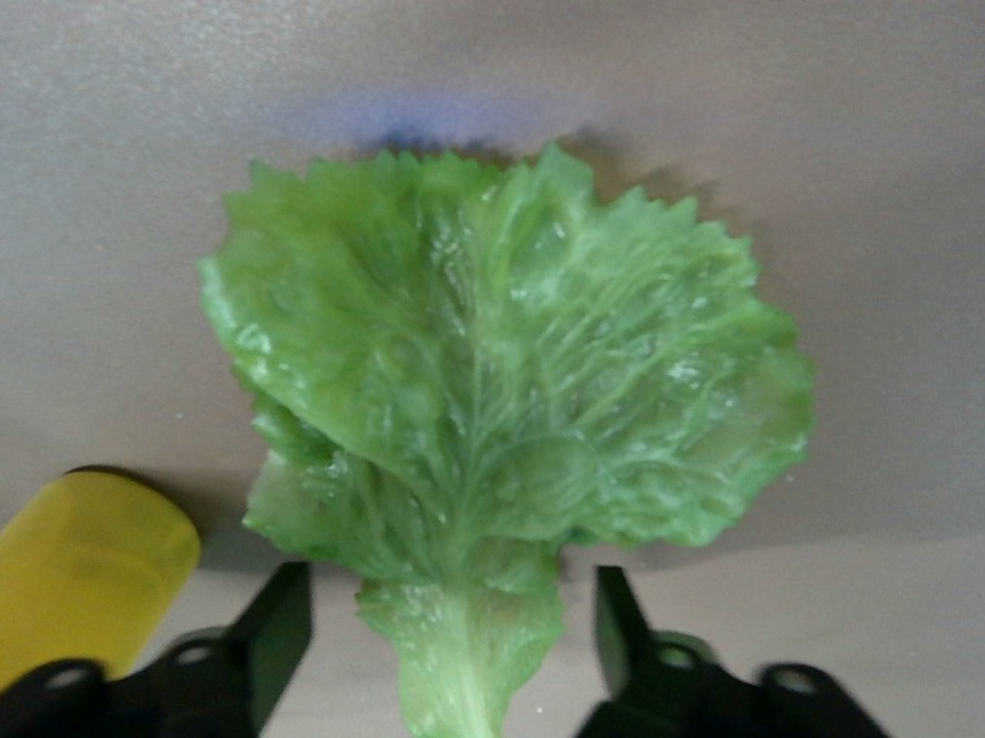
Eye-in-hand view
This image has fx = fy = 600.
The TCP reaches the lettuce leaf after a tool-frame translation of 10 mm right, 57 mm up and 44 mm back.
